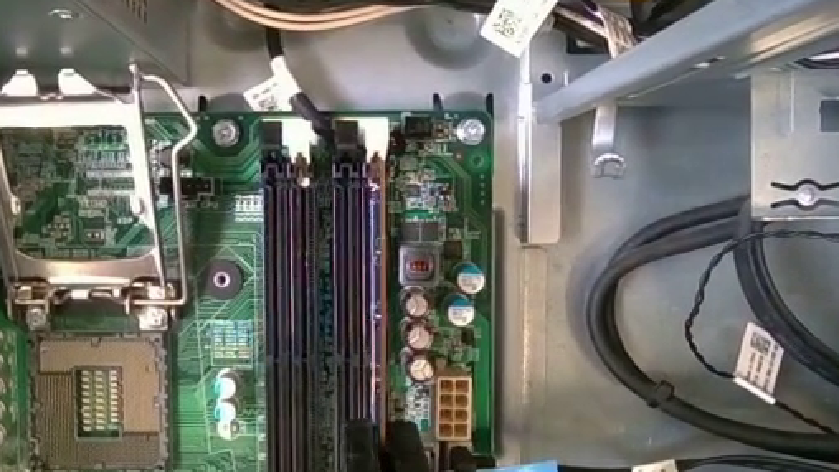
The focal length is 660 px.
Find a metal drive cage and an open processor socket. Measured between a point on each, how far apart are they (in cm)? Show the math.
Metal drive cage: pixel (732, 20), depth ≈ 9.5 cm
Open processor socket: pixel (101, 406), depth ≈ 19.6 cm
Offset in the image plane ≈ 15.3 cm
Depth offset = 19.6 - 9.5 = 10.1 cm
Total distance = √(offset in the image plane² + depth offset²) = √(15.3² + 10.1²) = 18.3 cm
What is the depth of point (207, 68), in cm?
20.2
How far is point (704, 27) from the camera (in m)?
0.102
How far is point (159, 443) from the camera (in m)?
0.196
